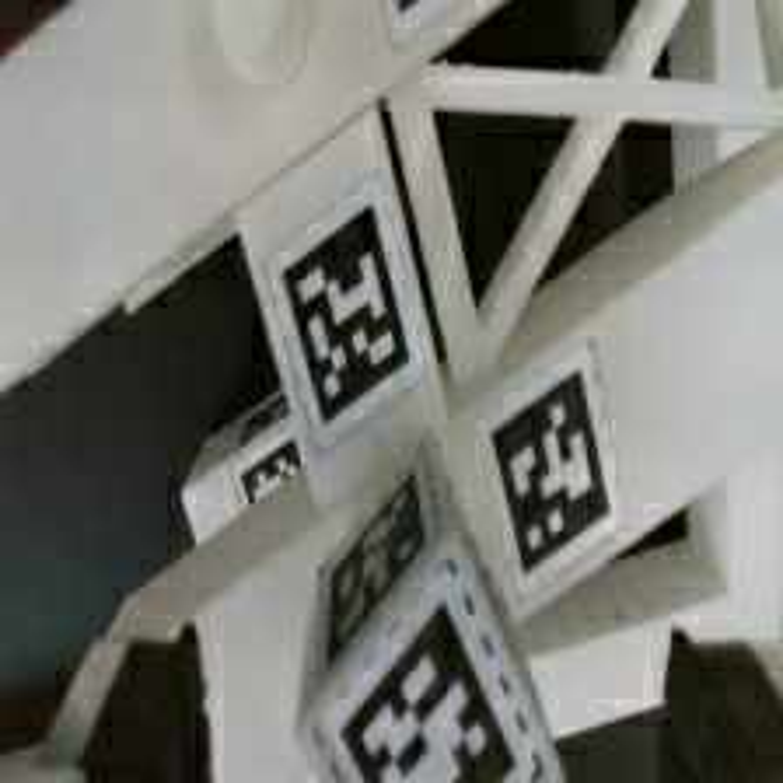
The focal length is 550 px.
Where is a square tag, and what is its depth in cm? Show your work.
Position in the image: (550, 459)
Endpoints: (495, 482), (612, 458)
Size in the image = sqrt((612 - 495)^2 + (482 - 458)^2) = 119 px
Actual size ≈ 2.5 cm
Depth = focal length * actual size / size in the image = 550 * 2.5 / 119 = 11.6 cm
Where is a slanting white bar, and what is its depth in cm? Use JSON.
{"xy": [477, 92], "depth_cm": 11.4}
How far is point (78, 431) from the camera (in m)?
0.22
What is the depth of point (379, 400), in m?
0.12
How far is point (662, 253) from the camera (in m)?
0.12
